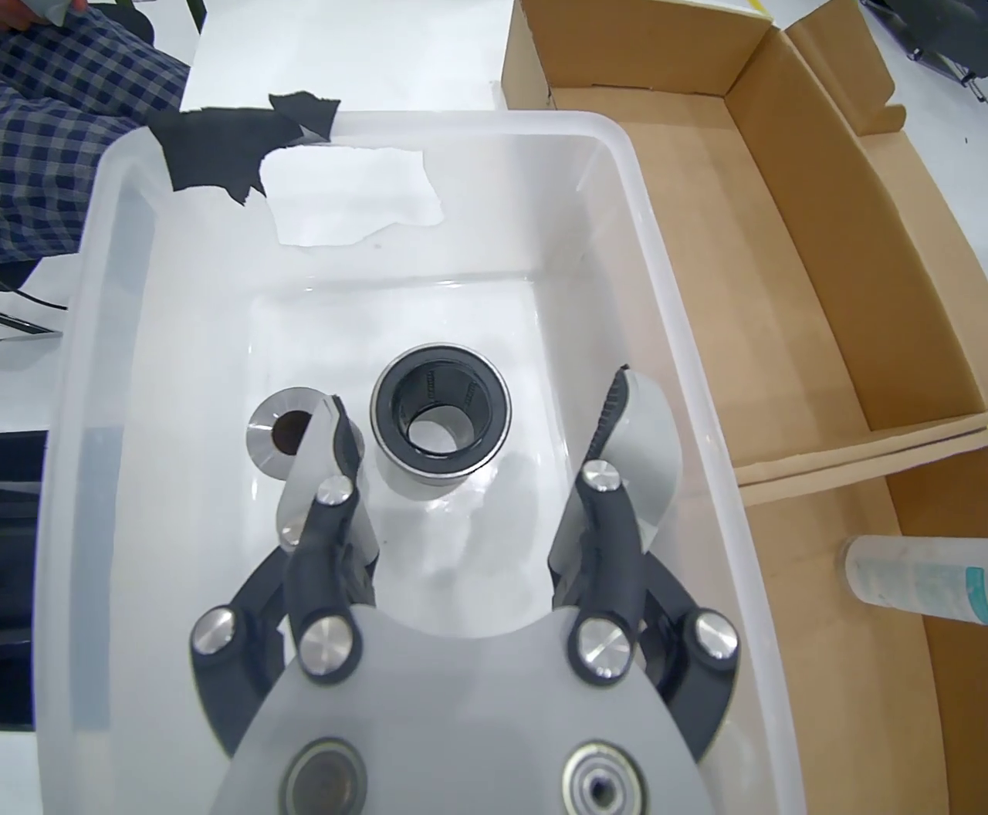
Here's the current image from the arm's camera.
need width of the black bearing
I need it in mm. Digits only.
52
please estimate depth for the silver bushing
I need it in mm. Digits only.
144
